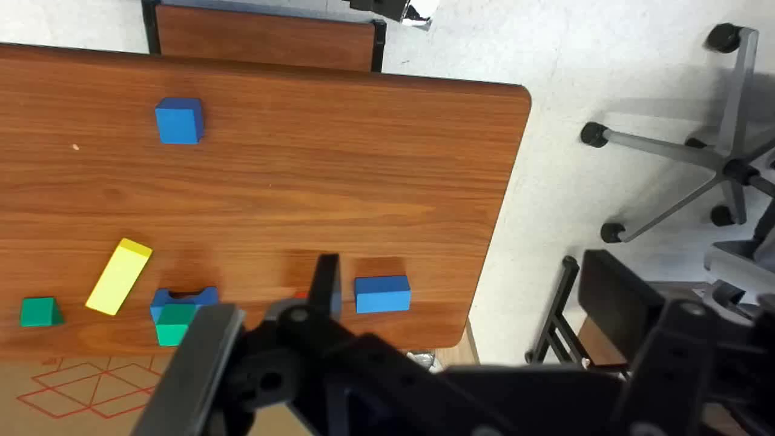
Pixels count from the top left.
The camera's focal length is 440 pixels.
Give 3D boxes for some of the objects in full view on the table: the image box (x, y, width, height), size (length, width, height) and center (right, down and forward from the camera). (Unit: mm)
1. blue cube: [156, 97, 47, 48]; [31, 30, 32]; [-167, -81, 364] mm
2. yellow rectangular block: [85, 238, 67, 77]; [91, 30, 17]; [-270, 58, 448] mm

